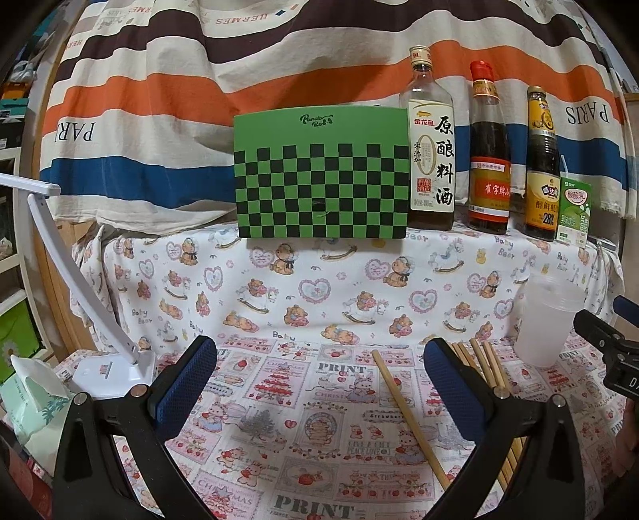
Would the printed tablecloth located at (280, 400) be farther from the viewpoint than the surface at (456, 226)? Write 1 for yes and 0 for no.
0
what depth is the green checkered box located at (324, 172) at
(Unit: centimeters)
About 22.4 centimeters from the camera.
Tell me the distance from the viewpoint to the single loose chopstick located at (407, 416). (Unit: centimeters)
Its depth is about 18.9 centimeters.
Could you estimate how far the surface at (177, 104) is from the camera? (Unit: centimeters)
I'd say 23.8 centimeters.
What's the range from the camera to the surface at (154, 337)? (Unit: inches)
I'd estimate 13.6 inches.
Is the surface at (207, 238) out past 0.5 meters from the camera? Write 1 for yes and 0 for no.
0
